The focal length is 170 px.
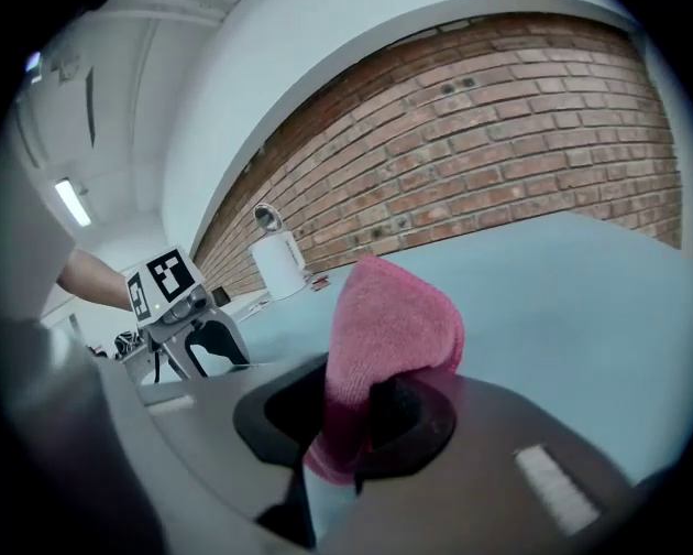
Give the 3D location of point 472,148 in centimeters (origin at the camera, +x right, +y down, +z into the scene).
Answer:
(34.2, -34.9, 31.2)

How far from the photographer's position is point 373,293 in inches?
3.83

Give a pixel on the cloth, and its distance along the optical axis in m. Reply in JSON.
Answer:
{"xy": [385, 348], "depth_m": 0.077}

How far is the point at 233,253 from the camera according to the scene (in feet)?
3.708

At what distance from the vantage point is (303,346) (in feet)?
0.774

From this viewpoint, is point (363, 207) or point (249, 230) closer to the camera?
point (363, 207)

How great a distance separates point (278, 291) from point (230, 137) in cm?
75.9

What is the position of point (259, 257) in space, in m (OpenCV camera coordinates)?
(-0.298, -0.068, 0.528)

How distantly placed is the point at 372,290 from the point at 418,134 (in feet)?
1.736

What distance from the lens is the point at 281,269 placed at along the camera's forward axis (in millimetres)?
545

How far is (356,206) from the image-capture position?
549mm

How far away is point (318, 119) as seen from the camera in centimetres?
46.7

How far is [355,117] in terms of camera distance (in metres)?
0.414

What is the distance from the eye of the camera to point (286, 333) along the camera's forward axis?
300 millimetres

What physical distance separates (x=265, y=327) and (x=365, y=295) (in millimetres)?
351

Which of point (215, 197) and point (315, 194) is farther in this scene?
point (215, 197)

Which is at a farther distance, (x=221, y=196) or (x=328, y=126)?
(x=221, y=196)

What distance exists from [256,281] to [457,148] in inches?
49.58
